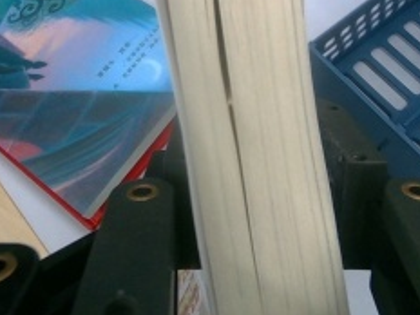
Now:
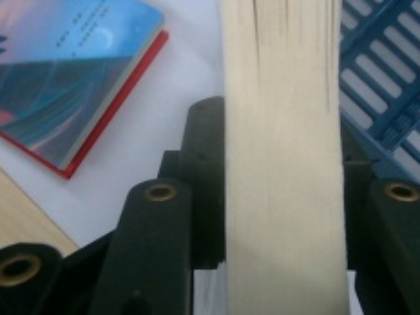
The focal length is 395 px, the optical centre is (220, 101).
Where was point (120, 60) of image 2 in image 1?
[168, 96]
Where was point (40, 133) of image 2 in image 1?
[68, 171]
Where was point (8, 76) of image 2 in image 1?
[41, 105]
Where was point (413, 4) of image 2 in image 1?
out of view
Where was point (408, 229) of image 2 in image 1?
on the gripper
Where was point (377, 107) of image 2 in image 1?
out of view
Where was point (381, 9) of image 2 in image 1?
out of view
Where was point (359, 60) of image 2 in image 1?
out of view
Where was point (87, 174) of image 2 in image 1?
hidden
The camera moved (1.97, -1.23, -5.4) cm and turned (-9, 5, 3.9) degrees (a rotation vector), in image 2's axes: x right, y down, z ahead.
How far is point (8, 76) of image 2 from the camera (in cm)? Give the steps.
Match in image 1: (41, 105)
Lens distortion: small
With the camera's turn undone = (41, 105) rotated by (9, -5, -3.9) degrees = (-6, 55)
Shift in y = 55 - 76 = -21 px
Pixels from centre = 55 - 101 = -46 px
Depth = (focal length * move down - pixels from centre * move ahead) / shift = (395 * (-1.23) - (-46) * (-5.4)) / (-21) = (-485.85 - 248.4) / (-21) = -734.25 / (-21) = 35.0 cm
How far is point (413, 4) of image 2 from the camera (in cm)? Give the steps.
Match in image 1: out of view, so can't triangulate
Depth ≈ 43.0 cm
